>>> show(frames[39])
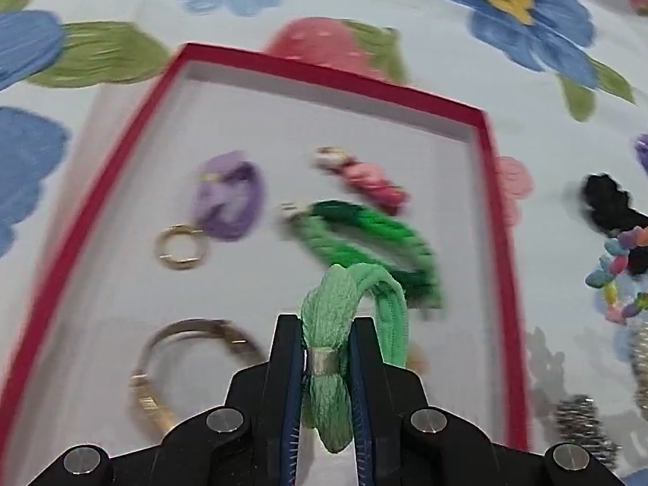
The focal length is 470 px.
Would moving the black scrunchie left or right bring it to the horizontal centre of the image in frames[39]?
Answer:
left
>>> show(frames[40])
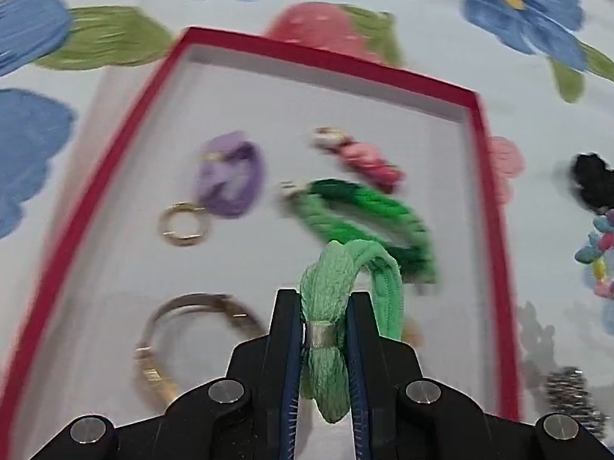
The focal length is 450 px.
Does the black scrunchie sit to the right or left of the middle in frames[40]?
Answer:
right
